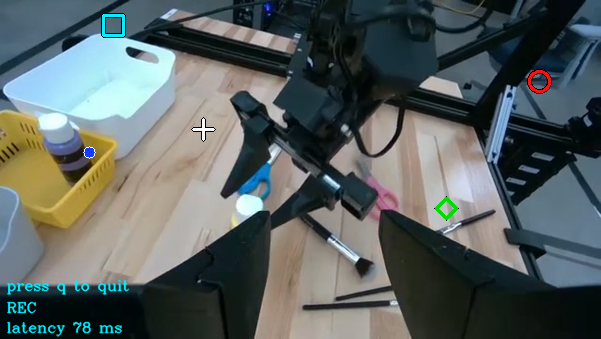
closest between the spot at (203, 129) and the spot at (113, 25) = the spot at (203, 129)
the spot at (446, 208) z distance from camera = 48 cm
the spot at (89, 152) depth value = 39 cm
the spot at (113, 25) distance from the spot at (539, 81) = 306 cm
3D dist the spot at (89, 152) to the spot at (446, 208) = 52 cm
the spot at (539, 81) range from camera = 196 cm
